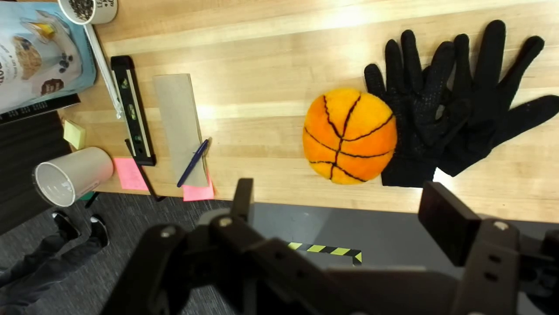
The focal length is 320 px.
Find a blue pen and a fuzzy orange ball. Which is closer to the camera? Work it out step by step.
Blue pen: pixel (201, 150), depth ≈ 61.4 cm
Fuzzy orange ball: pixel (350, 136), depth ≈ 40.8 cm
Compare the depths: 40.8 < 61.4
Answer: fuzzy orange ball
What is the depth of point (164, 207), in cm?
198.8
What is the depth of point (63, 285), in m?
2.74
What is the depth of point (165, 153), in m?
0.66
